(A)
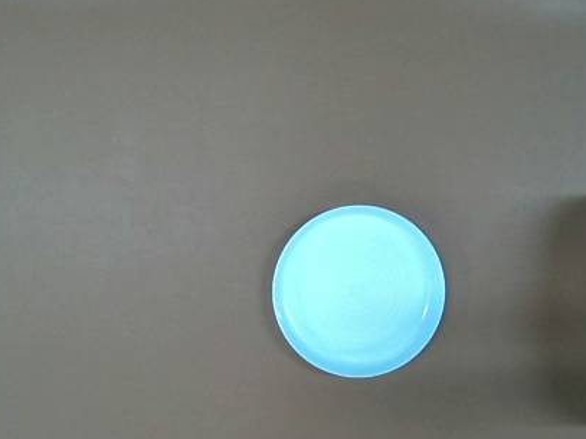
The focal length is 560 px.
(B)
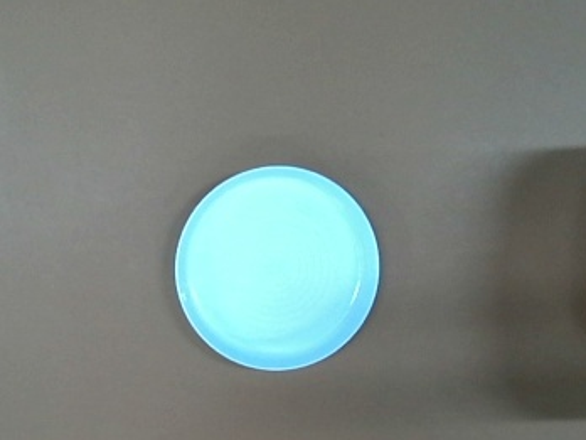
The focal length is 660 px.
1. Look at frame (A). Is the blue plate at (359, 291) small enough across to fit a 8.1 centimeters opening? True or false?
false
